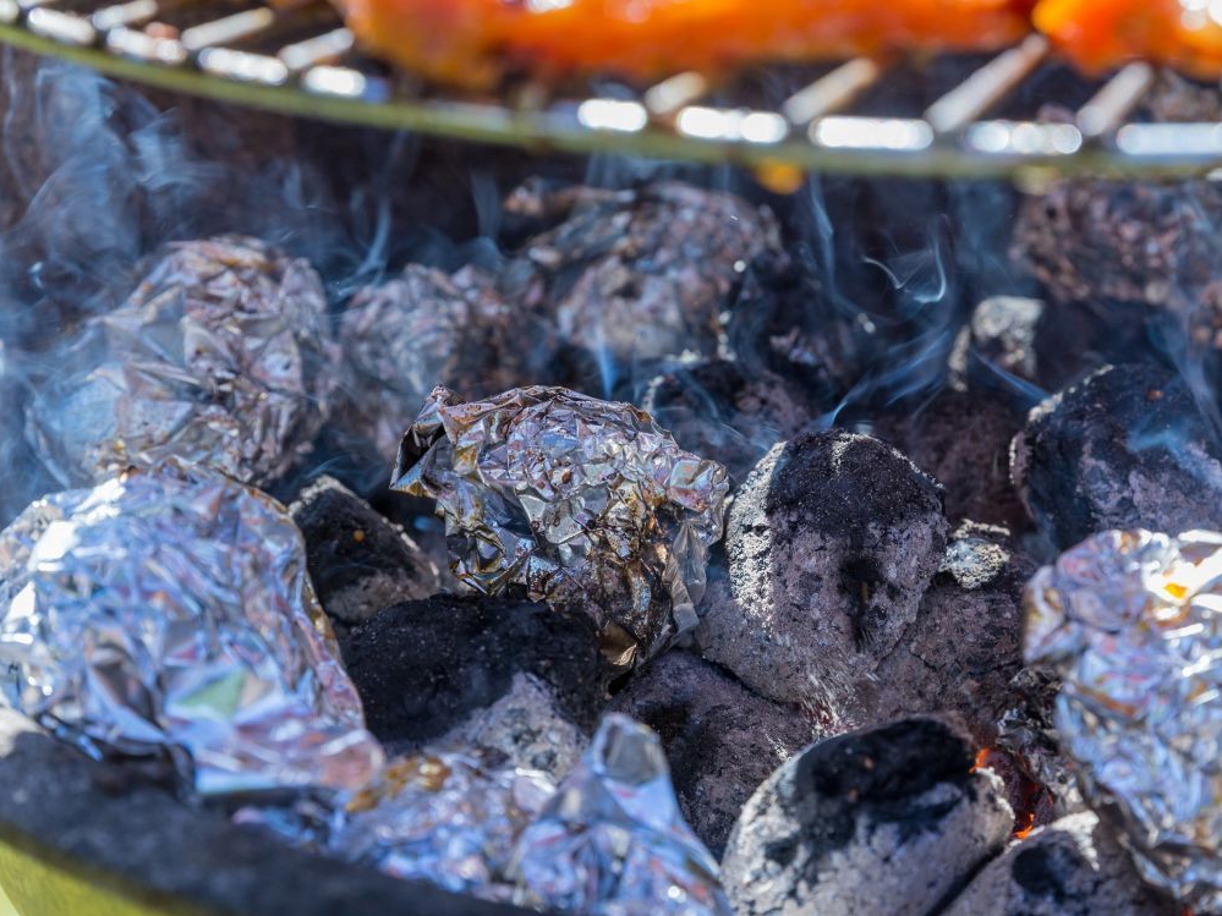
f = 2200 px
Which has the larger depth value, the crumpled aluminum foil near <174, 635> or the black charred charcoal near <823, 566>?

the black charred charcoal

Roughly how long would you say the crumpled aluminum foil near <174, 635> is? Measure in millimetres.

approximately 83 mm

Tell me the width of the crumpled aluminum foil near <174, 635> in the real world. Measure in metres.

approximately 0.058 m

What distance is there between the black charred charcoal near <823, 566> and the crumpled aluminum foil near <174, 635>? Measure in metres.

approximately 0.147 m

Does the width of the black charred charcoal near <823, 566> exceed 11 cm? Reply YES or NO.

NO

